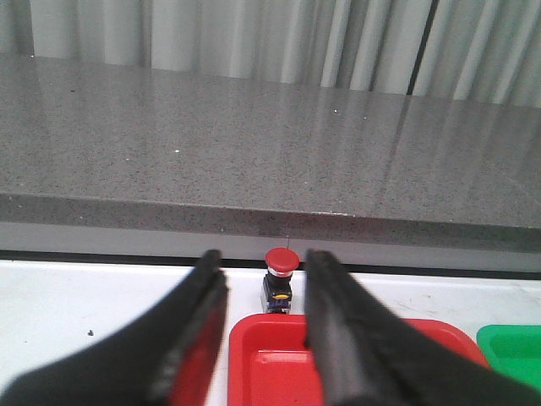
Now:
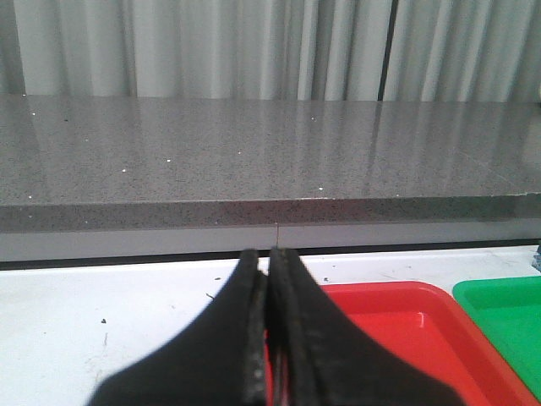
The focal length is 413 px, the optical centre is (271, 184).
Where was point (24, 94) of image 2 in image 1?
[32, 55]
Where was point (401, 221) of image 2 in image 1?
[426, 245]
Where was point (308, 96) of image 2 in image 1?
[333, 82]
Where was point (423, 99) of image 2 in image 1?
[456, 97]
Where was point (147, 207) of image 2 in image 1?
[148, 207]
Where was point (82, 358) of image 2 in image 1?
hidden
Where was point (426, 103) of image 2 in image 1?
[458, 102]
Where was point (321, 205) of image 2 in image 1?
[340, 221]
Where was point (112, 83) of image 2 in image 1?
[125, 51]
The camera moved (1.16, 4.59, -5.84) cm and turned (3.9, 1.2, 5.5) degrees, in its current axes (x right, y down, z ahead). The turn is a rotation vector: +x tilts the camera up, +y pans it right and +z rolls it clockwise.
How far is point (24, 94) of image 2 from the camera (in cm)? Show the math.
Match in image 1: (32, 55)
Lens distortion: small
Without the rotation = (32, 55) rotated by (-3.9, -1.2, -5.5) degrees = (15, 107)
Parallax in y = 107 - 94 = 13 px
Pixels from centre = 107 - 184 = -77 px
Depth = (focal length × move down - pixels from centre × move ahead) / parallax = (413 × 4.59 - (-77) × (-5.84)) / 13 = (1895.67 - 449.68) / 13 = 1445.99 / 13 = 111.2 cm
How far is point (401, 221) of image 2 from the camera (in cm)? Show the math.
Match in image 1: (426, 245)
Lens distortion: small
Without the rotation = (426, 245) rotated by (-3.9, -1.2, -5.5) degrees = (424, 259)
Parallax in y = 259 - 221 = 38 px
Pixels from centre = 259 - 184 = 75 px
Depth = (focal length × move down - pixels from centre × move ahead) / parallax = (413 × 4.59 - 75 × (-5.84)) / 38 = (1895.67 - (-438)) / 38 = 2333.67 / 38 = 61.4 cm
